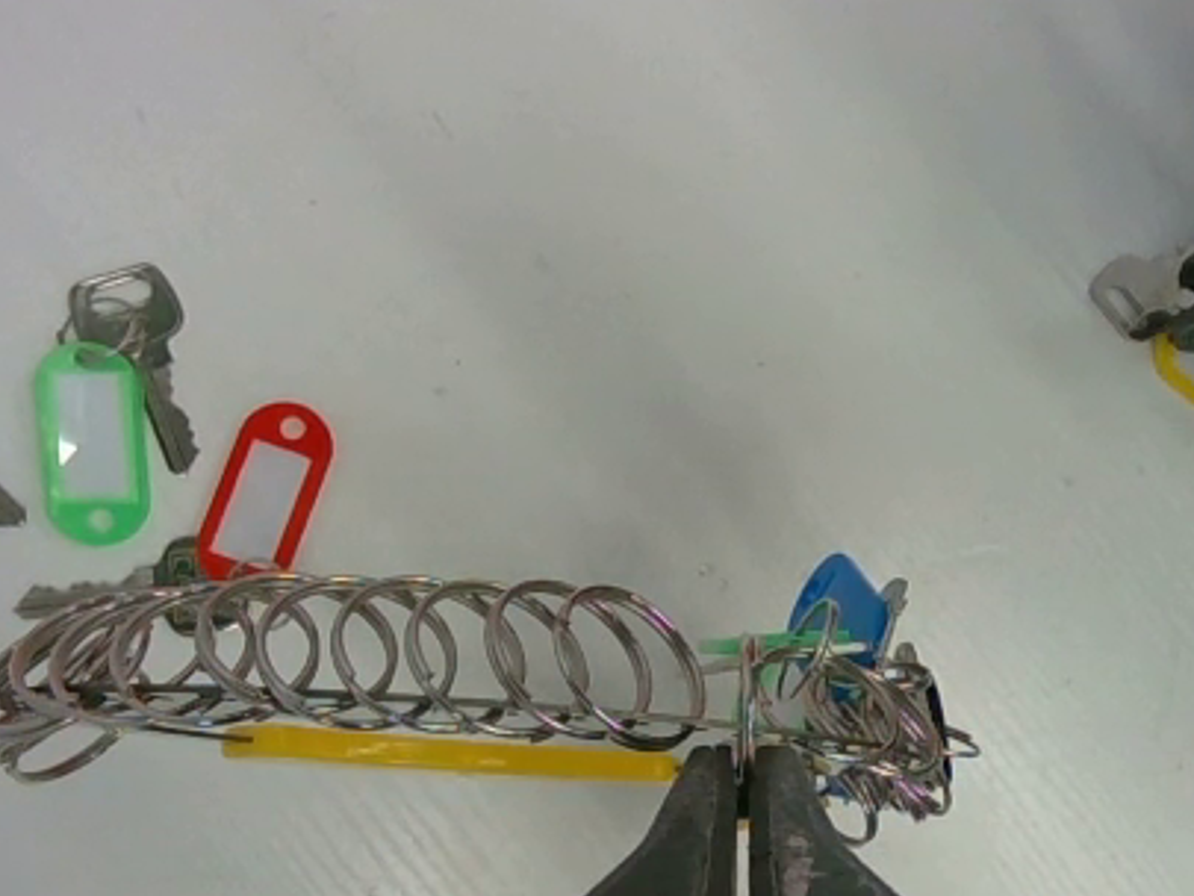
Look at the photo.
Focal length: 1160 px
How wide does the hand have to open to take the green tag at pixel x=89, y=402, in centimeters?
2.3cm
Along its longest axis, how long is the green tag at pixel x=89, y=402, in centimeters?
4.9cm
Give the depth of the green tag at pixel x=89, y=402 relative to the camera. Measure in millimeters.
271mm
